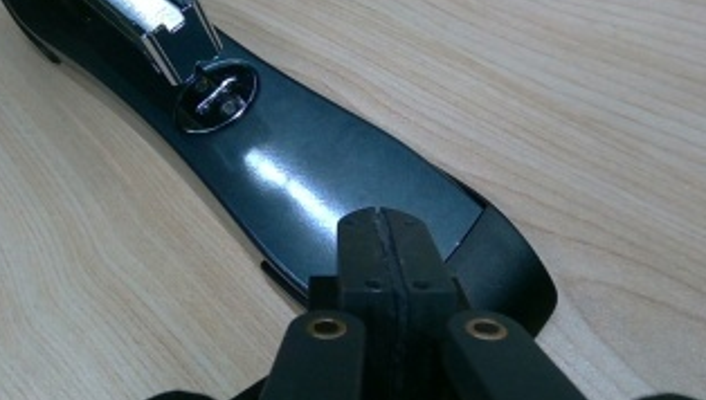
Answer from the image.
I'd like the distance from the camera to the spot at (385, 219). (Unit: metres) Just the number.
0.097
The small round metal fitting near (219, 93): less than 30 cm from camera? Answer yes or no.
yes
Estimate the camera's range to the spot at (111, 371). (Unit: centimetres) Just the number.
12.8
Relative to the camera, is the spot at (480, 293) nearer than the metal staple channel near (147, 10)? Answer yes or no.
yes
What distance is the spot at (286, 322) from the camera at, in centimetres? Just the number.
12.8
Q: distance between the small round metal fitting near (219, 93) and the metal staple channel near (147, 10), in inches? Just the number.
1.1
